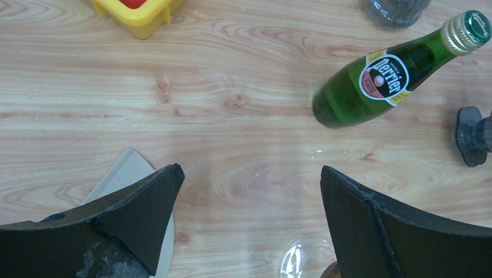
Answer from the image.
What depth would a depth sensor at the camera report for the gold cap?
169 millimetres.
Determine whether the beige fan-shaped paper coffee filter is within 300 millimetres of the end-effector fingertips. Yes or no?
Yes.
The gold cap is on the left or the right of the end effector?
Right.
